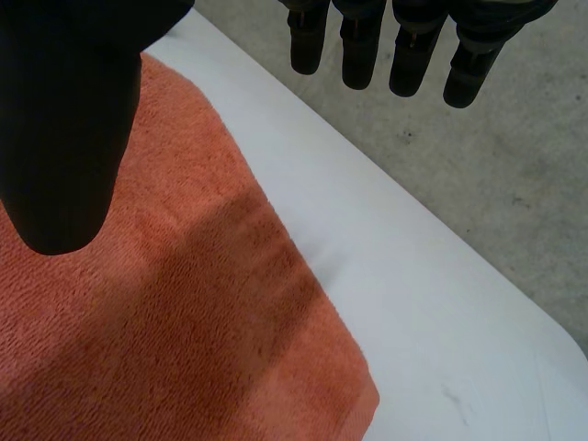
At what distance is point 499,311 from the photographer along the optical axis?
0.489m

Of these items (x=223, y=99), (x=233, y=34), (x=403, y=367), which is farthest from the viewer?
(x=233, y=34)

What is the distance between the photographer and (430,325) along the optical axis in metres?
0.360

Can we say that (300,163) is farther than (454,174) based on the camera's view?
No

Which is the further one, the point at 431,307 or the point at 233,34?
the point at 233,34

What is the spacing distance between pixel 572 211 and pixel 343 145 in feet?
1.213

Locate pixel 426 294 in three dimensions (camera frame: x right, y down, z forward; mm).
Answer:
(152, 86, 403)

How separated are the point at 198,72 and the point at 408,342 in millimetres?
426

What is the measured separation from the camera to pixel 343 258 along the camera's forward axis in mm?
360

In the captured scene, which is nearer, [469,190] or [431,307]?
[431,307]

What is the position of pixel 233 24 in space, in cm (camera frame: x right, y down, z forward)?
(-11.3, -38.4, 71.5)

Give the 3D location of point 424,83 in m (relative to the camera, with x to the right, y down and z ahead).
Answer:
(0.220, -0.221, 0.591)

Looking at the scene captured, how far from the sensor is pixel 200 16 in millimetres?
721

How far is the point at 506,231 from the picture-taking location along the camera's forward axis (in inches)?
23.55

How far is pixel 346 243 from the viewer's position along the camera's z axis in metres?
0.389

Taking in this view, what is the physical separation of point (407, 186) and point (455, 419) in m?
0.435

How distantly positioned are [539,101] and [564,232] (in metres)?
0.208

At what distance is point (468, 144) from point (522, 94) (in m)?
0.101

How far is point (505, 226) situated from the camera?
597 millimetres

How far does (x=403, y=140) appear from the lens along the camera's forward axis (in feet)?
2.074

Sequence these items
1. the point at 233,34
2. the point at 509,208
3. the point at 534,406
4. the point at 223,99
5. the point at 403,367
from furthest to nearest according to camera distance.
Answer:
1. the point at 233,34
2. the point at 509,208
3. the point at 223,99
4. the point at 534,406
5. the point at 403,367

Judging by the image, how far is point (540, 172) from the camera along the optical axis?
55.3 centimetres

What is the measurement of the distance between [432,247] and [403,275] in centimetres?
13.7
